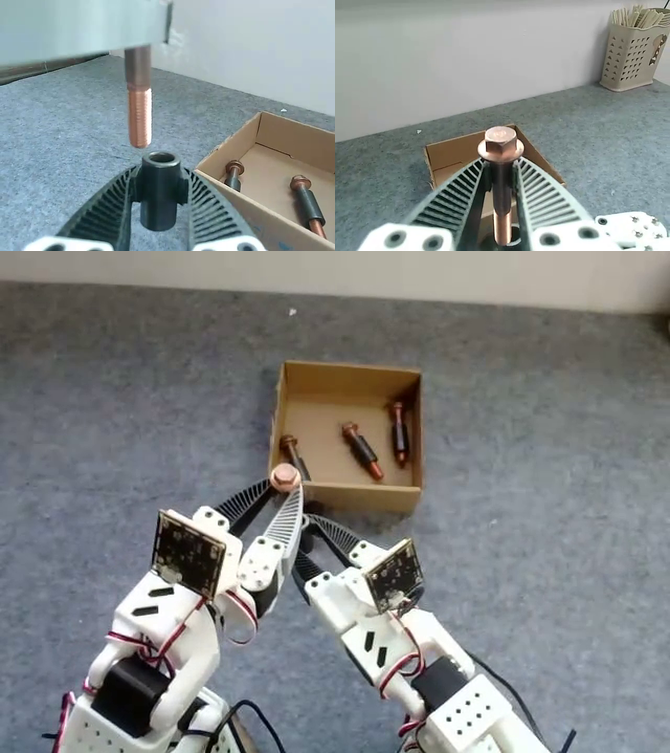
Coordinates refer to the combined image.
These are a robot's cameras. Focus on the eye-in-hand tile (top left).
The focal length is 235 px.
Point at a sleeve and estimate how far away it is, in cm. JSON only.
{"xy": [159, 194], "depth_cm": 11.2}
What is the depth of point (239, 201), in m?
0.20
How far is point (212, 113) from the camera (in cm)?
42.2
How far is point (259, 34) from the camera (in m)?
0.42
